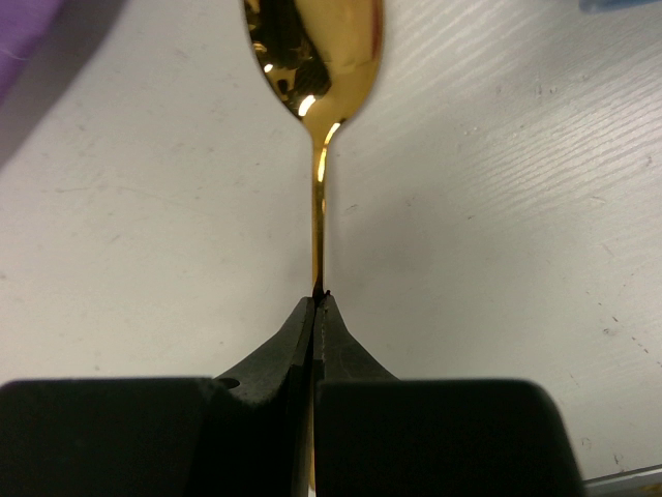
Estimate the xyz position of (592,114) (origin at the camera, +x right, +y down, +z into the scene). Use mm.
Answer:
(79, -42, 123)

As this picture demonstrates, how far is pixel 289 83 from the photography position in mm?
127

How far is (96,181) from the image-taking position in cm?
15.9

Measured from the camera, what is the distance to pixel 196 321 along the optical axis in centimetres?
18.6

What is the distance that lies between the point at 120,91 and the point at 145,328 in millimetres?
108

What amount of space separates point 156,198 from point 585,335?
177 mm

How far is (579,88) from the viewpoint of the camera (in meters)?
0.120

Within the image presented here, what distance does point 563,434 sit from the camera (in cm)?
3.1

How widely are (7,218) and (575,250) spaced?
0.228 meters

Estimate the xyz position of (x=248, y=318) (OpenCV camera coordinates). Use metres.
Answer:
(-0.037, 0.030, 0.181)

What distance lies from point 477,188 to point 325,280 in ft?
0.220

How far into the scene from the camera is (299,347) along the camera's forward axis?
95 millimetres

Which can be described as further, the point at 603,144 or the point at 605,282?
the point at 605,282

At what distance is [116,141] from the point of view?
5.87 inches

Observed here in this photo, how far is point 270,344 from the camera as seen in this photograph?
9.7 centimetres

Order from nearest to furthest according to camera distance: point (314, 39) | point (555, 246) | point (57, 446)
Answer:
point (57, 446) < point (314, 39) < point (555, 246)

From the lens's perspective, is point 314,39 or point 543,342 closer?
point 314,39
